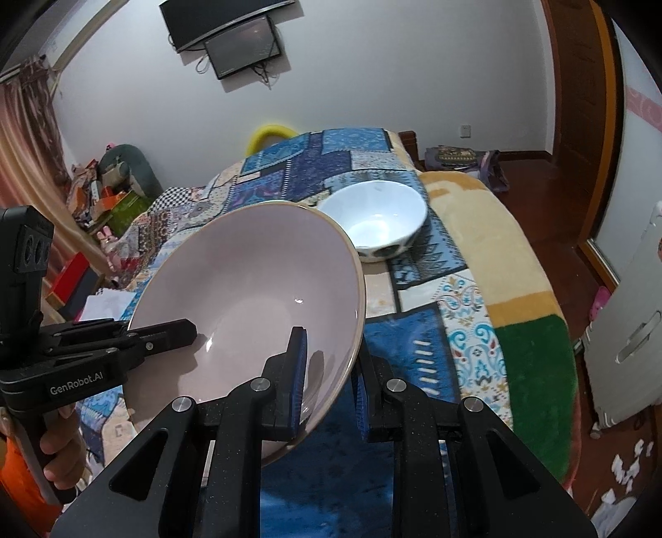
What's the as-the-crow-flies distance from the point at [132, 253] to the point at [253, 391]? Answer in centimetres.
119.9 centimetres

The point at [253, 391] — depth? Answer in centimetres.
7.5 centimetres

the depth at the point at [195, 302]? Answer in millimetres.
178 millimetres

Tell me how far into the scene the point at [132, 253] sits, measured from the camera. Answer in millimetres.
918 millimetres

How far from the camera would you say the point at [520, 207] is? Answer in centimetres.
115.2 centimetres

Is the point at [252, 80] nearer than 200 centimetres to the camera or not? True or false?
True

